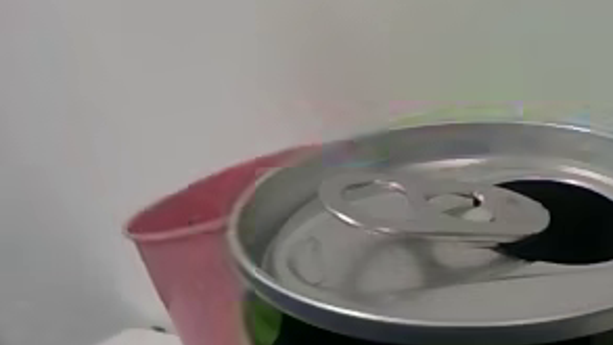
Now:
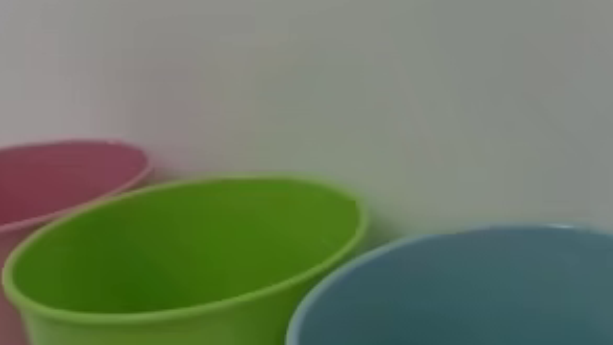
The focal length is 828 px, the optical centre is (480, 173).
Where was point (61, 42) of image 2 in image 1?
[263, 81]
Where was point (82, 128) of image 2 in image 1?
[291, 151]
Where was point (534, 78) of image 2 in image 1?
out of view
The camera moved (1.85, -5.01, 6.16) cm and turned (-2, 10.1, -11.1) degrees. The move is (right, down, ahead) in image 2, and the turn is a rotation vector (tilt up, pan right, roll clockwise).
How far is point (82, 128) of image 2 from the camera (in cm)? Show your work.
Same point in image 1: (291, 151)
Lens distortion: small
With the camera's turn undone = (291, 151) rotated by (2, -10.1, 11.1) degrees = (141, 67)
Shift in y = 67 - 128 = -61 px
Pixels from centre = 67 - 173 = -106 px
Depth = (focal length * move down - pixels from centre * move ahead) / shift = (828 * (-5.01) - (-106) * 6.16) / (-61) = (-4148.28 - (-652.96)) / (-61) = -3495.32 / (-61) = 57.3 cm
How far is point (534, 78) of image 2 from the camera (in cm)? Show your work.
Same point in image 1: out of view, so can't triangulate
Depth by eye ~ 38.1 cm
